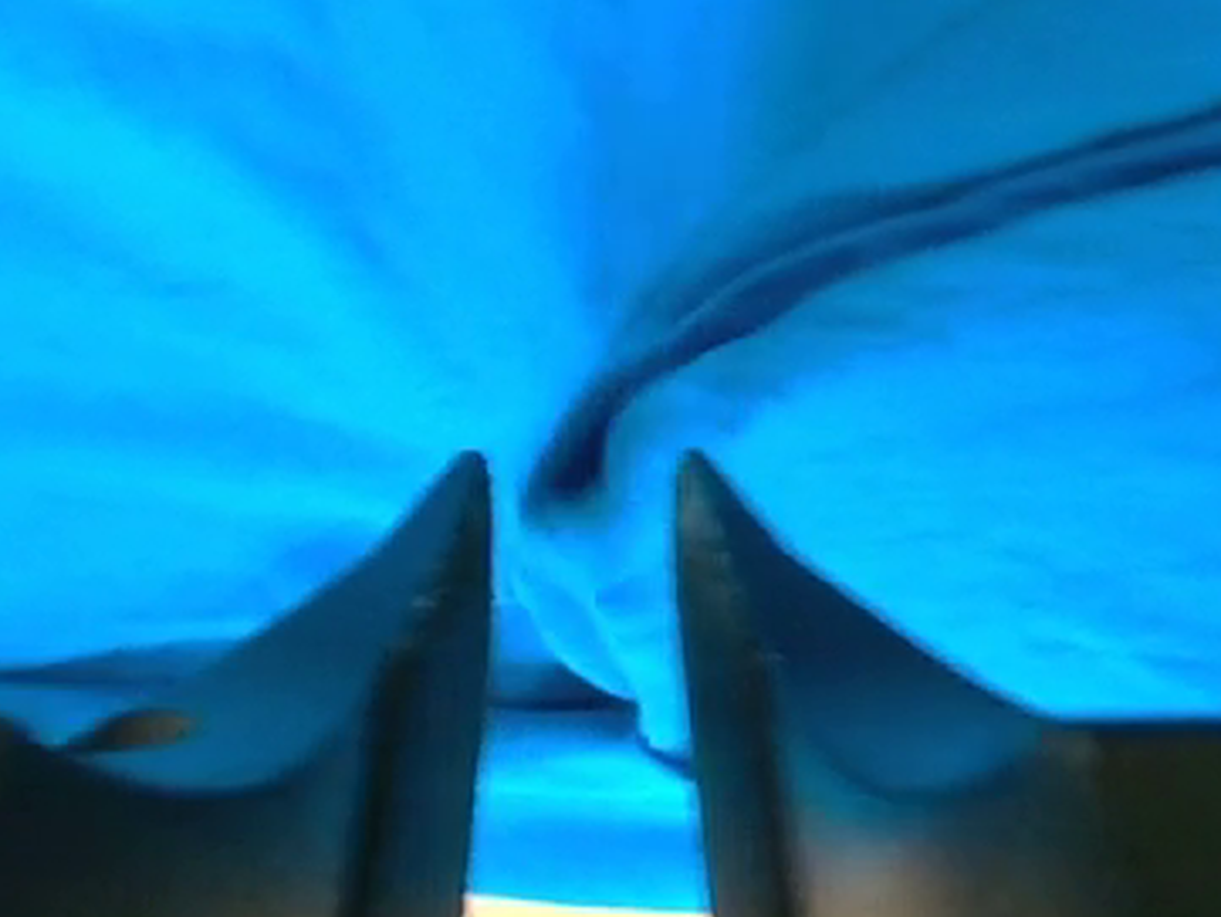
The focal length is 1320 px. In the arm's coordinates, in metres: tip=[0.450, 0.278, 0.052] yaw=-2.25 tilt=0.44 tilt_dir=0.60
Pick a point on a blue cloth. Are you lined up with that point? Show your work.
Blue cloth: at (982, 21)
Going straight down, the gripper lands at: (655, 366)
Gap right in the image ≈ 0.030 m
Gap up in the image ≈ 0.055 m
Image right, in the arm's axes = (cos(yaw), sin(yaw)) = (cos(-2.25), sin(-2.25)) = (-0.628, -0.778)
Image up, in the arm's axes = (-sin(yaw), cos(yaw)) = (0.778, -0.628)
Move = gap right × image right + gap up × image up = 0.030 × (-0.628, -0.778) + 0.055 × (0.778, -0.628) = (0.024, -0.058) m
Goal = tip + move = (0.450, 0.278) + (0.024, -0.058) = (0.474, 0.220) m
Distance to move = √(0.024² + (-0.058)²) = 0.063 m
Lined up (within 0.02 m)? 0.063 ≥ 0.02, so no
